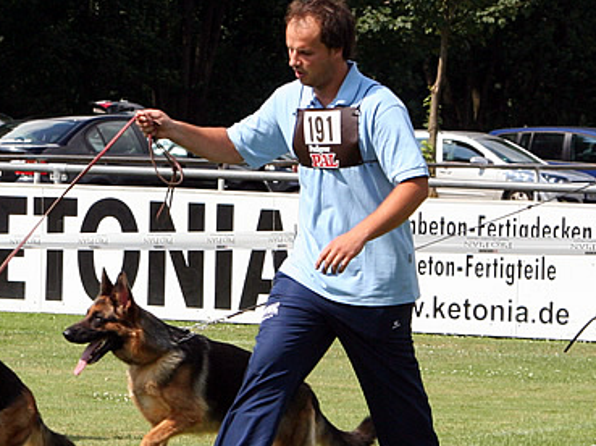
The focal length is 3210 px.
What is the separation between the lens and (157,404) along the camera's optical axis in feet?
49.3

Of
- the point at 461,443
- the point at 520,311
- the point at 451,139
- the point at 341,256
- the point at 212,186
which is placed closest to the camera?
the point at 341,256

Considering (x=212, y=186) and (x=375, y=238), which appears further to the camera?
(x=212, y=186)

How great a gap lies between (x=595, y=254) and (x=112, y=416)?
27.5 ft

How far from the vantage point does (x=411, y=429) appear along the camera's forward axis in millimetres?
12541

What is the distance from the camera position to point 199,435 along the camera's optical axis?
15.5 m

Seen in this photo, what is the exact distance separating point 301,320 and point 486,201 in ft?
61.1

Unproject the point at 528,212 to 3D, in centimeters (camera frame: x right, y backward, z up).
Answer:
(217, -3023, 10)

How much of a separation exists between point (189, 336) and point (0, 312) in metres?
16.7

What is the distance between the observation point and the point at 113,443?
1776cm

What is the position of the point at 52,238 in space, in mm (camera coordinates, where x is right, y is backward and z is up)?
(-1575, -20567, -98)

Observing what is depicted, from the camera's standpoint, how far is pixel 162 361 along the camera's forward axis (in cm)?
1510

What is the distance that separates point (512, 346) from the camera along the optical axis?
29222mm

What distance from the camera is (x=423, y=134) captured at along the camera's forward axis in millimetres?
57827

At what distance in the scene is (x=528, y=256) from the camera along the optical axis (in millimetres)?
29500

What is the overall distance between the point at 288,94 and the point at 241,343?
16.2 metres

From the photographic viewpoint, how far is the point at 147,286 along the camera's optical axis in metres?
31.2

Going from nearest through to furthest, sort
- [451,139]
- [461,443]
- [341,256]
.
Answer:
[341,256], [461,443], [451,139]

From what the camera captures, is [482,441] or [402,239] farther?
[482,441]

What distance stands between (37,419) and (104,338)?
1.63 meters

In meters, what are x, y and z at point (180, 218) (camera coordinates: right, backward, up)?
(-1.15, -31.21, 0.04)

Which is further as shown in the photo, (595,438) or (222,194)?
(222,194)

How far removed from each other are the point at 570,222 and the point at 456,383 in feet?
17.5
